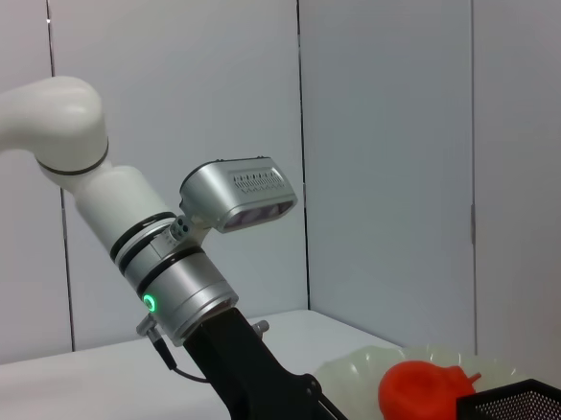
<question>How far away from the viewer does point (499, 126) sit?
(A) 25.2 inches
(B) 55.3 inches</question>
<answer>A</answer>
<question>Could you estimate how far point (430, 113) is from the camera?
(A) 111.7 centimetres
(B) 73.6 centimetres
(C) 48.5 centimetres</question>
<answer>B</answer>
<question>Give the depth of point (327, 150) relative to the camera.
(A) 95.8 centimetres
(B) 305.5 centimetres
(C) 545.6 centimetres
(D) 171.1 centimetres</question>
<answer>A</answer>
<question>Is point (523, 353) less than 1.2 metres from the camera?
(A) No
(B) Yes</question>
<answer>B</answer>
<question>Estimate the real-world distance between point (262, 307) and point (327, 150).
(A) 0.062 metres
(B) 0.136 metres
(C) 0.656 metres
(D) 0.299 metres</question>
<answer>D</answer>
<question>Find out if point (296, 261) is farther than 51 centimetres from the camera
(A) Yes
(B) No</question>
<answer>A</answer>
